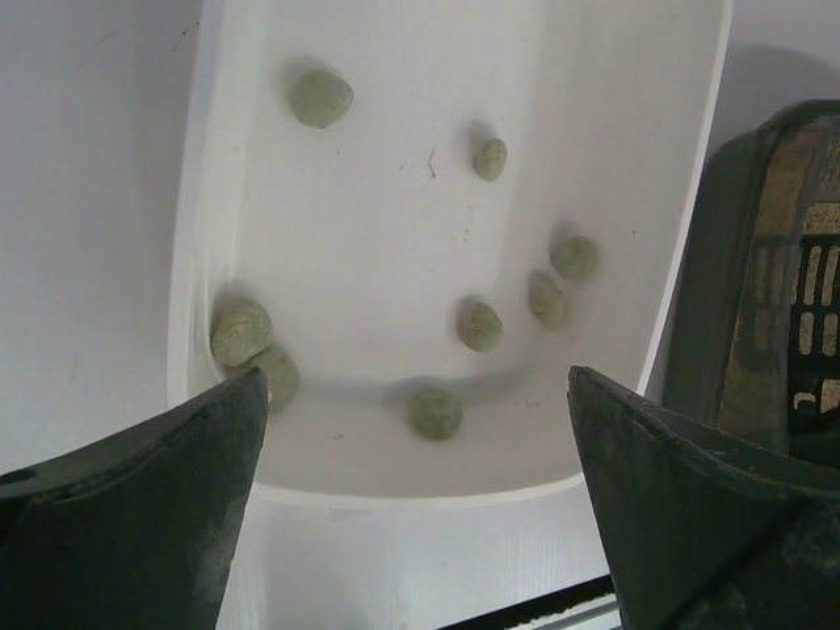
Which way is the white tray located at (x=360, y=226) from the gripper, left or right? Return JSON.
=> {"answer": "left"}
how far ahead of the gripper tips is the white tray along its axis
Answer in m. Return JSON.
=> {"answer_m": 0.159}
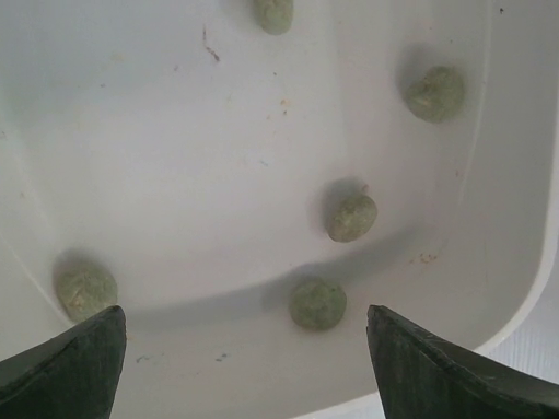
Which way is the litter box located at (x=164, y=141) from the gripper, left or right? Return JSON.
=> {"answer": "left"}
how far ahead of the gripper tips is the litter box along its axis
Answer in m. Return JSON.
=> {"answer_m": 0.122}
